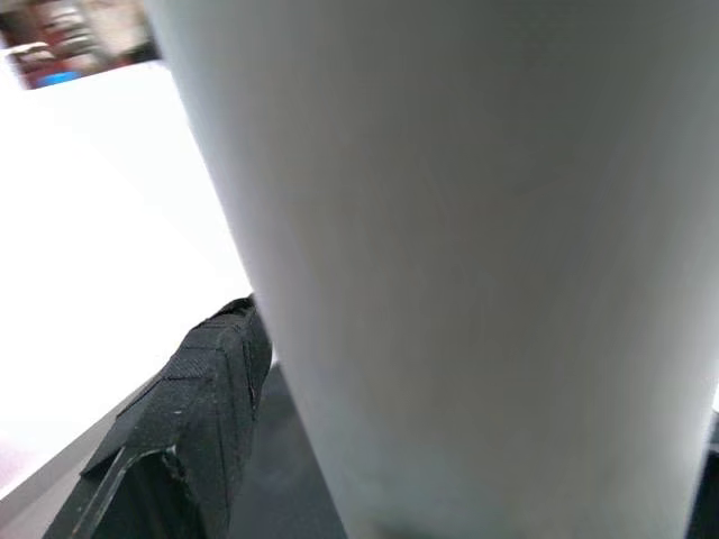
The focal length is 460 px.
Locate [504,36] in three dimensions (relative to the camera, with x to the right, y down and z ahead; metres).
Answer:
(0.013, -0.020, 0.039)

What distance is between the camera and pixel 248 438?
0.078 m

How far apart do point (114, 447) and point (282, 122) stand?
0.159 feet

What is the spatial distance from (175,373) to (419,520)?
0.042m

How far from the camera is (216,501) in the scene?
67 millimetres

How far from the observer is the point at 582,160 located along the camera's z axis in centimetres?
4.5

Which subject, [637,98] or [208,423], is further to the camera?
[208,423]

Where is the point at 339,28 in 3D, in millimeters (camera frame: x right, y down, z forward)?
(-1, -19, 37)

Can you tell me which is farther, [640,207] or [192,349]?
[192,349]

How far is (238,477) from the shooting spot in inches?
2.89

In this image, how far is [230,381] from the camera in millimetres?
73

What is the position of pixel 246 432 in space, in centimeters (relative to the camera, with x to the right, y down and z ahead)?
(-1.8, 2.8, 7.7)

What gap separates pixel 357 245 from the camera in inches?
1.83

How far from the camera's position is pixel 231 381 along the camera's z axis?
7.4 centimetres

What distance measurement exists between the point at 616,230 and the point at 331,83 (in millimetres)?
32

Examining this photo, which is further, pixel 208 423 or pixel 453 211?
pixel 208 423

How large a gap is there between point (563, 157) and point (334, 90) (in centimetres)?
2.3

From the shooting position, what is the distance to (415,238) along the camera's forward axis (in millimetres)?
46

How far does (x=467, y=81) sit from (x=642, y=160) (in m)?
0.020

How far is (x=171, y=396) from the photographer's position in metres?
0.066
